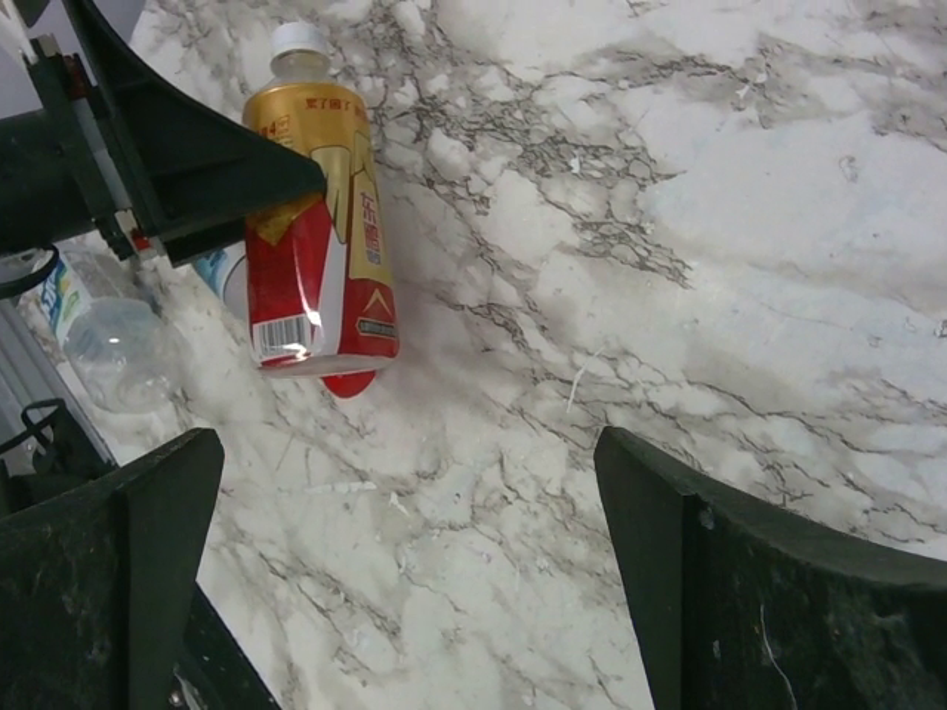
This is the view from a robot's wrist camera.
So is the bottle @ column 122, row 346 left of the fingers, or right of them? left
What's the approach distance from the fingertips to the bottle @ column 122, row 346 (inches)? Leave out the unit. 9.4
